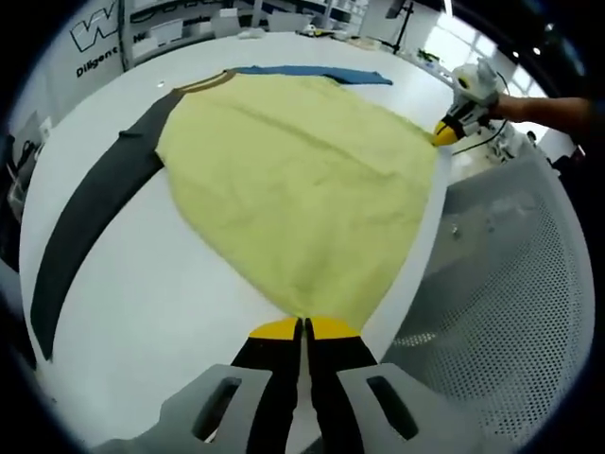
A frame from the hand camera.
camera depth of the long-sleeved shirt seen at (302, 179) ... 18.3 cm.
relative depth point (353, 66) wrt point (399, 314) ... 33.4 cm.
measured distance the long-sleeved shirt seen at (302, 179) to point (371, 148) ... 10.8 cm.
extra camera distance point (410, 268) compared to point (212, 303) ... 4.0 cm.
camera-to-point (231, 107) distance ... 22.7 cm.
